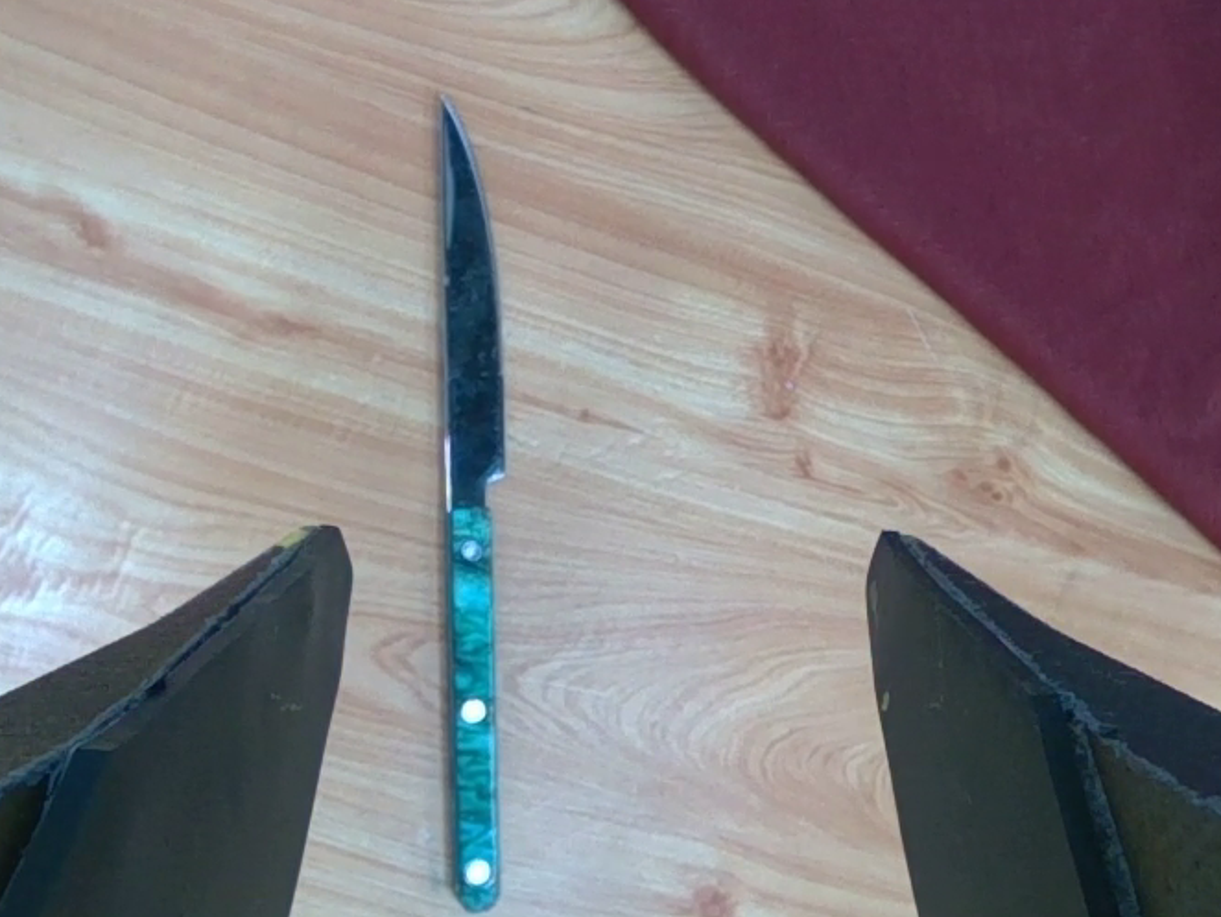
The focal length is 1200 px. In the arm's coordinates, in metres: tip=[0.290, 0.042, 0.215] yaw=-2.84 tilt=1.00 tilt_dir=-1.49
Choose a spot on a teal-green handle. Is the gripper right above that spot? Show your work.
Teal-green handle: pixel (465, 563)
Where the gripper would land: (375, 531)
Error right in the picture ≈ 0.025 m
Error up in the picture ≈ -0.009 m
Picture right, in the arm's axes = (cos(yaw), sin(yaw)) = (cos(-2.84), sin(-2.84)) = (-0.955, -0.297)
Picture up, in the arm's axes = (-sin(yaw), cos(yaw)) = (0.297, -0.955)
Move = error right * picture right + error up * picture up = 0.025 * (-0.955, -0.297) + (-0.009) * (0.297, -0.955) = (-0.027, 0.001) m
New position = tip + move = (0.290, 0.042) + (-0.027, 0.001) = (0.263, 0.043) m
Length of the move = sqrt((-0.027)^2 + 0.001^2) = 0.027 m
Lined up (within 0.02 m)? 0.027 >= 0.02, so no
